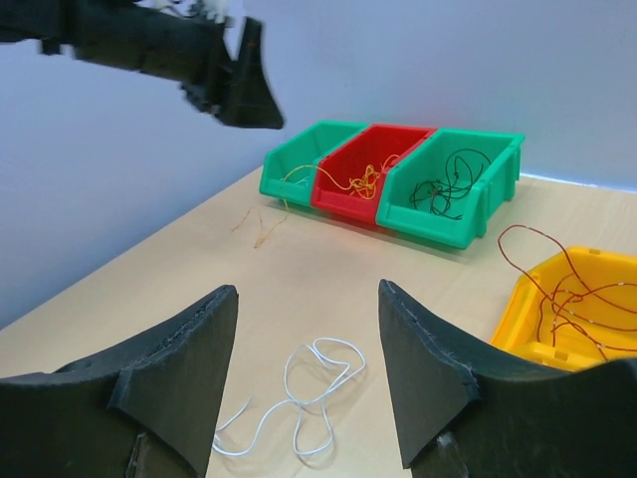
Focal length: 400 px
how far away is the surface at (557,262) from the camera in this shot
331mm
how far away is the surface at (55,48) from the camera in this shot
294mm
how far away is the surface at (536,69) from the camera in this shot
486mm
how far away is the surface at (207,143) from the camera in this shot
785mm
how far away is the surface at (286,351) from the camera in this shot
410mm
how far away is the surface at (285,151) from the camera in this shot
671mm
